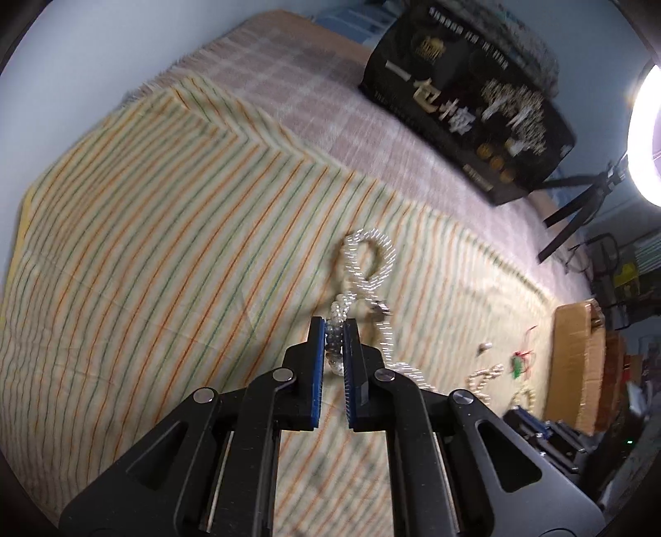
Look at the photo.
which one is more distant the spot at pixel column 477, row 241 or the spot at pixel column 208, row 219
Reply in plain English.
That would be the spot at pixel column 477, row 241.
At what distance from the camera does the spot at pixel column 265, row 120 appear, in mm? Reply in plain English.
The depth is 177 millimetres.
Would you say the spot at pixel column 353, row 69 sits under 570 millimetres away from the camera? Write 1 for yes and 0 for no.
1
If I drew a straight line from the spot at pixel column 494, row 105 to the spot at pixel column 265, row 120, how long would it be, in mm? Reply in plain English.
They're about 227 millimetres apart.
